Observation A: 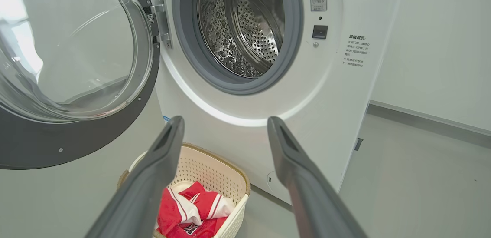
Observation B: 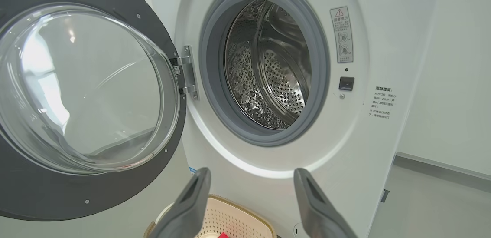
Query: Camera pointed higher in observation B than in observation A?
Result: Yes.
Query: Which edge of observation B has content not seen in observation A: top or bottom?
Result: Top.
